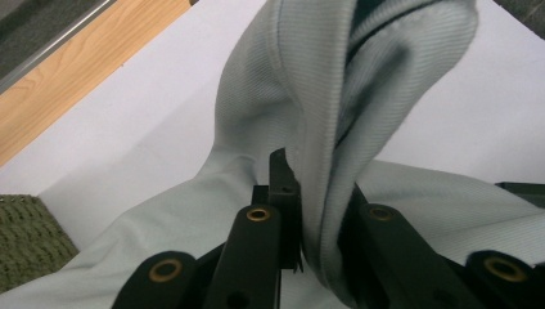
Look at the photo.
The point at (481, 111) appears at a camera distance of 32.2 cm.
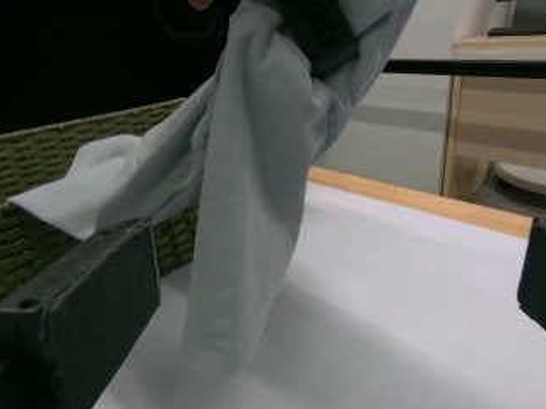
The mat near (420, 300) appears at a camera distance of 30.9 cm.
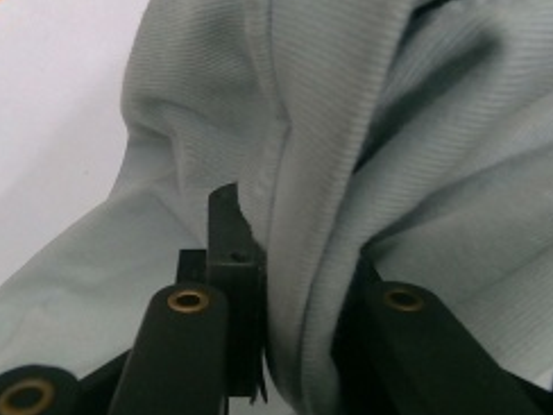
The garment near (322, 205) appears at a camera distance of 7.0 cm.
